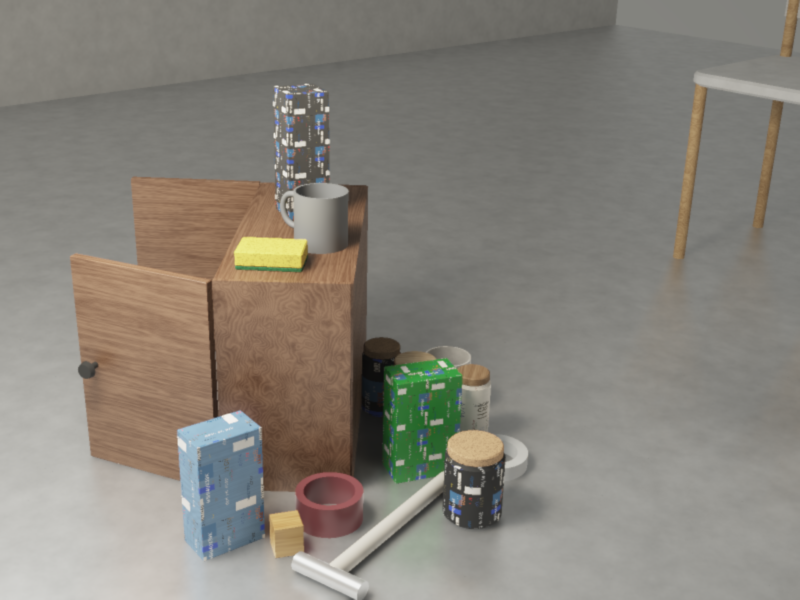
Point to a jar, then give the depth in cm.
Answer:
(373, 372), 180.2 cm

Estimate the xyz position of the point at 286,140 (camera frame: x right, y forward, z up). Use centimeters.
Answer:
(-18.2, 168.7, 25.6)

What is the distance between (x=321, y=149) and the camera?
5.606 feet

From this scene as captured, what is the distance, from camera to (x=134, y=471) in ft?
5.441

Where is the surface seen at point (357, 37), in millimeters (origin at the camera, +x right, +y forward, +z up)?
(-205, 5068, 1268)

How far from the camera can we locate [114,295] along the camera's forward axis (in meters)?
1.551

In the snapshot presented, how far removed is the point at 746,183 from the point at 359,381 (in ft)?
6.333

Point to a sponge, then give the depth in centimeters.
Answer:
(271,254), 150.9 centimeters

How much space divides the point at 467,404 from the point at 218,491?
1.551 ft

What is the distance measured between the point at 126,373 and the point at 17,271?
97.6 cm

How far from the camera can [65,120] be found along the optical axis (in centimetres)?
380.8

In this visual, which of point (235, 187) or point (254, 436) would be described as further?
point (235, 187)

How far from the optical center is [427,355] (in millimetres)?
1773

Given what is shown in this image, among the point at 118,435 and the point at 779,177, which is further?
the point at 779,177

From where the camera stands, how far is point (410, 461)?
1635mm

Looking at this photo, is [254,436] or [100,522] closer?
[254,436]

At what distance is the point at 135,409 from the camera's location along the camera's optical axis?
161.6 centimetres

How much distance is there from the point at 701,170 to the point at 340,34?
87.02 inches

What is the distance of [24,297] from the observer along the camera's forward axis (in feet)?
7.523
